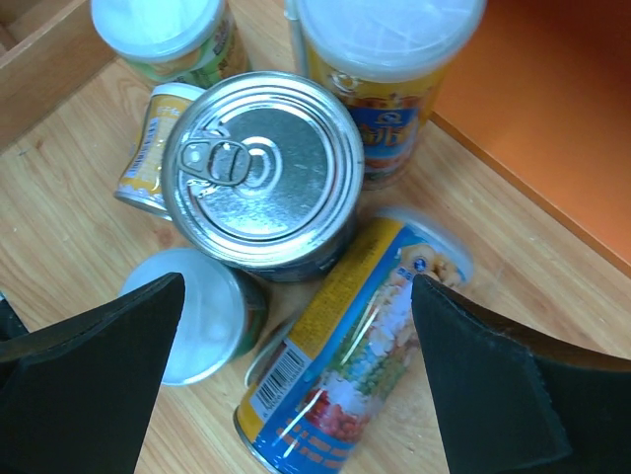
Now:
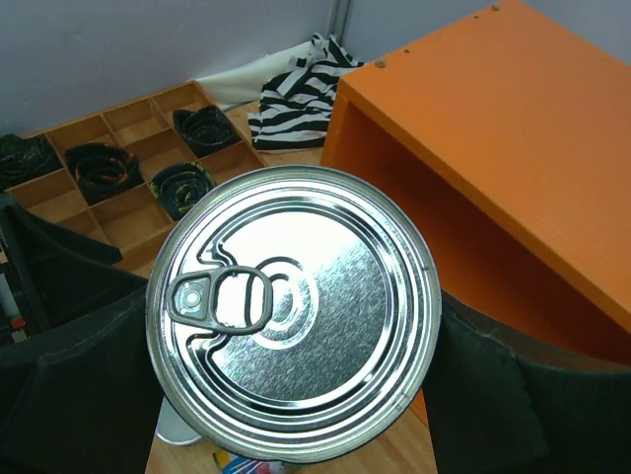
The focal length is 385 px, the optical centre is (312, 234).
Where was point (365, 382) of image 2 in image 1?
moved
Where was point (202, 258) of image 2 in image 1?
moved
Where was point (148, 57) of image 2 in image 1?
out of view
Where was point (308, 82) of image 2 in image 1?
out of view
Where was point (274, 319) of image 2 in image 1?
moved
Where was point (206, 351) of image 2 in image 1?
moved
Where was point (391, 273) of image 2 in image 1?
moved
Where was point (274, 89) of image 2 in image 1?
out of view
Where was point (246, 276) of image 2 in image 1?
moved
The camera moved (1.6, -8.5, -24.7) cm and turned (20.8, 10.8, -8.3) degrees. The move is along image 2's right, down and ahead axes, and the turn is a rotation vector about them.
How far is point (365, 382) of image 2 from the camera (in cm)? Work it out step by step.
In image 1: it moved, so can't triangulate
Depth by eye ≈ 10.1 cm
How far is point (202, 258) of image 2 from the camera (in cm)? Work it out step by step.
In image 1: it moved, so can't triangulate
Depth by eye ≈ 11.5 cm
